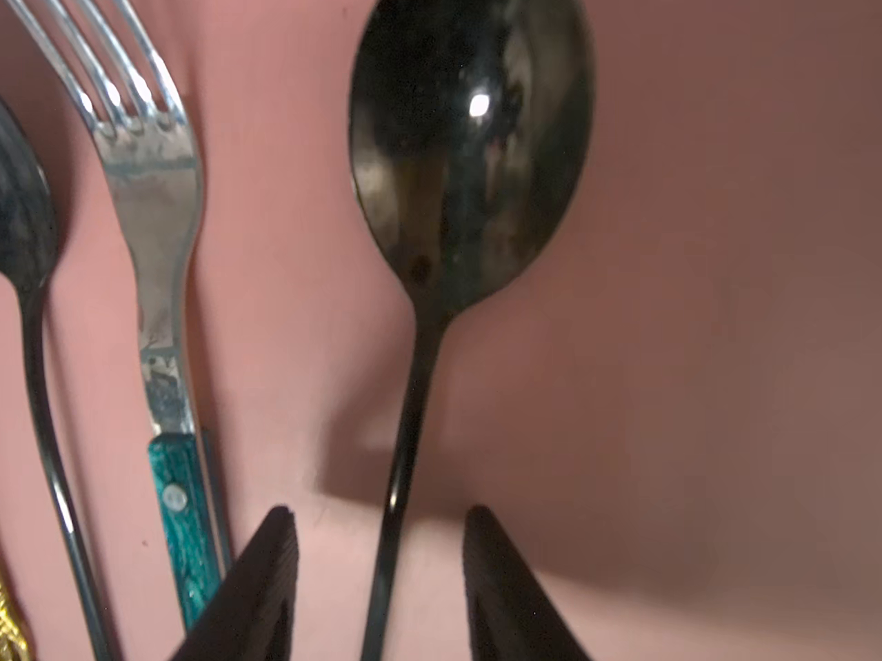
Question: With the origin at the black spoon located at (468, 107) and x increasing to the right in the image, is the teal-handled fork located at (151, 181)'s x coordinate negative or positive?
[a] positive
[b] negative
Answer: [b] negative

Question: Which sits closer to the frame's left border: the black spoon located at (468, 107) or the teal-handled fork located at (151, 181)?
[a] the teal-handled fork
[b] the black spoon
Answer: [a] the teal-handled fork

